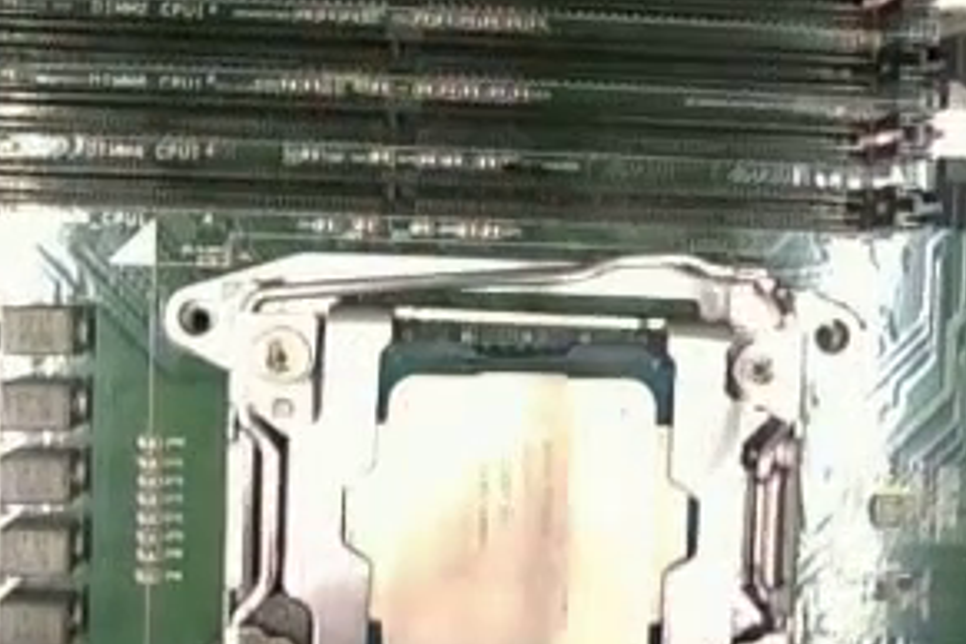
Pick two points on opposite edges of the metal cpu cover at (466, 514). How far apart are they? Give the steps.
True span: about 8.3 cm
Endpoints: (230, 510), (797, 520)
Span in the image = sqrt((797 - 230)^2 + (520 - 510)^2) = 567 px
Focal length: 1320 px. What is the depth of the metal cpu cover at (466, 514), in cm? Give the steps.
Depth = focal length * true span / span in the image = 1320 * 8.3 / 567 = 19.3 cm
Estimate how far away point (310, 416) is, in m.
0.188
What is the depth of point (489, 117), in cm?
19.1
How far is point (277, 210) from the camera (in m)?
0.191
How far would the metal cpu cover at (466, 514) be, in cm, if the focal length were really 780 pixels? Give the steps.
Depth = focal length * true span / span in the image = 780 * 8.3 / 567 = 11.4 cm
